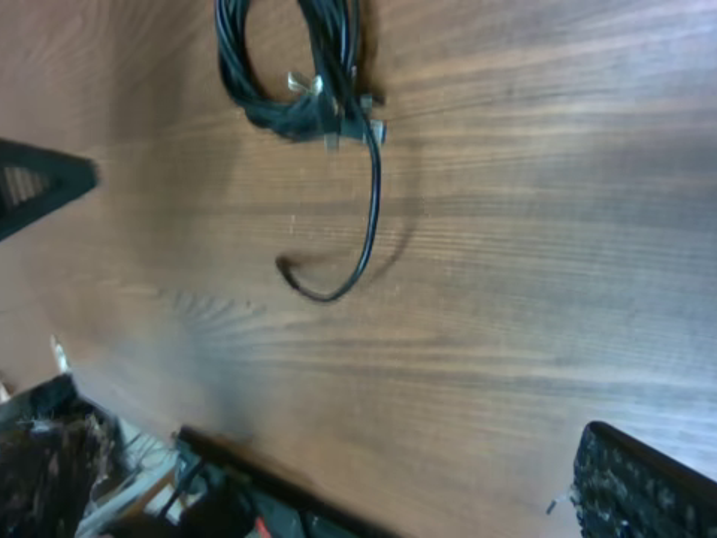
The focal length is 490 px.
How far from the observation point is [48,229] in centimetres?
70.4

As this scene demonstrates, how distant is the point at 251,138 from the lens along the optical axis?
359mm

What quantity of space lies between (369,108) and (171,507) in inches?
17.90

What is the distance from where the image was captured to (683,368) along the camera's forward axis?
22.9cm

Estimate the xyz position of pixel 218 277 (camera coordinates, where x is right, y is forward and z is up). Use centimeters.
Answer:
(-13.1, 45.0, -0.8)

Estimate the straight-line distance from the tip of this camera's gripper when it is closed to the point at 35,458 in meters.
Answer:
0.052

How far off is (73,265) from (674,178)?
2.382 ft

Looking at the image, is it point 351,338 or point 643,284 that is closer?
point 643,284

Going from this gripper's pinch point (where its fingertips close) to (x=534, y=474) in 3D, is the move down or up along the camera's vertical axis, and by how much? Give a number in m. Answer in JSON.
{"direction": "down", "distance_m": 0.093}

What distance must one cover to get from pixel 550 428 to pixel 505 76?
0.195 m

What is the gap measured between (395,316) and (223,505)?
320 millimetres

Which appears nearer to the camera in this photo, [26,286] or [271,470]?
[271,470]

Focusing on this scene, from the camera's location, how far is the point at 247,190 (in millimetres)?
382

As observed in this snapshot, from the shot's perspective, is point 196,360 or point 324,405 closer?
point 324,405

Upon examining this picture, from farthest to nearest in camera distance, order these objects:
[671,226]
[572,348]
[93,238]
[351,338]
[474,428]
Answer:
[93,238]
[351,338]
[474,428]
[572,348]
[671,226]

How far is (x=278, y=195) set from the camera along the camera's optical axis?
0.361 metres

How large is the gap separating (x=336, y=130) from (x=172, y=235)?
0.849ft

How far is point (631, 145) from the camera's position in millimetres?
211

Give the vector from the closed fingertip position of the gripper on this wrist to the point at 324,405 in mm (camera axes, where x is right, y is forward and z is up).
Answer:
(-26, 319, -82)

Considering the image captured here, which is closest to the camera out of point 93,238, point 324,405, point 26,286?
point 324,405

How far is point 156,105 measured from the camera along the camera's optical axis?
0.422 m

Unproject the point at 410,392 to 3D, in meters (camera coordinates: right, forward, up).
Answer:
(0.036, 0.345, -0.087)

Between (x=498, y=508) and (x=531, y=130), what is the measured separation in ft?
0.815

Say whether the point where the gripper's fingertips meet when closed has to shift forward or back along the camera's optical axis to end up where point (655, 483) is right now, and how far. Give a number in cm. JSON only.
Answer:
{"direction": "back", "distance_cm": 2.2}

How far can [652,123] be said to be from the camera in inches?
8.01

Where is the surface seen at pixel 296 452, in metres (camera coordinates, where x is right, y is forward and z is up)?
(-0.061, 0.470, -0.178)

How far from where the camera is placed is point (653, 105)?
20.1 centimetres
